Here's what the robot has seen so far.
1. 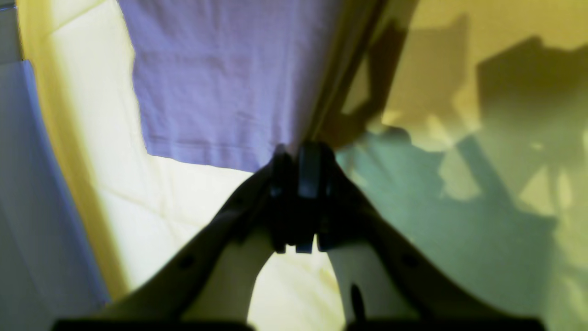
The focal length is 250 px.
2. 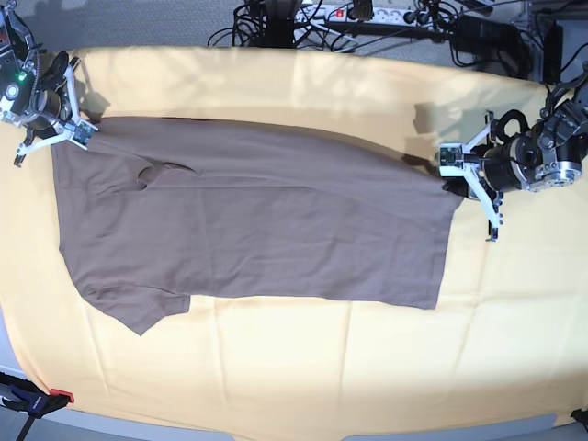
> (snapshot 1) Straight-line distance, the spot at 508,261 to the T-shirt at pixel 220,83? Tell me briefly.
Around 8.5 inches.
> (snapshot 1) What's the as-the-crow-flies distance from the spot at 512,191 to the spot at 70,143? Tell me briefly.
My estimate is 20.8 inches.
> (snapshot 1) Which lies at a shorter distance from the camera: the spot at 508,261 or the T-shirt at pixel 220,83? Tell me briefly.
The spot at 508,261 is the nearer one.
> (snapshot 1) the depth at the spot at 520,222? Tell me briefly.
4.9 inches, roughly.
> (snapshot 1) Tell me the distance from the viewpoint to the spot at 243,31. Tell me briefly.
Depth: 6.4 inches.
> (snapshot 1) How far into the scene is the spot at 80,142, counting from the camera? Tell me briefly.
I'd say 14.4 inches.
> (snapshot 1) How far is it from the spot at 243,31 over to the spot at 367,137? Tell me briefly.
The distance is about 4.2 inches.
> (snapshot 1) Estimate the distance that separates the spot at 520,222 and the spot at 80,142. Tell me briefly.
About 19.7 inches apart.
